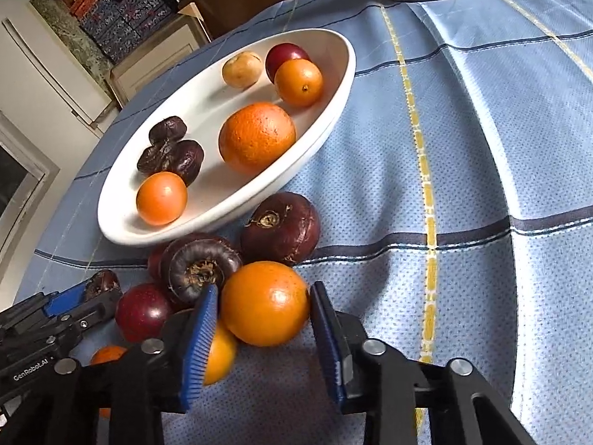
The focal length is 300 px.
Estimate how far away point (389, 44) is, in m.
0.226
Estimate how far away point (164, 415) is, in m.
0.129
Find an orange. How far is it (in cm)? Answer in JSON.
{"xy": [265, 304], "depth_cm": 10.8}
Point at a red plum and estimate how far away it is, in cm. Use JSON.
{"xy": [143, 312], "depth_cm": 13.8}
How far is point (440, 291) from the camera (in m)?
0.102
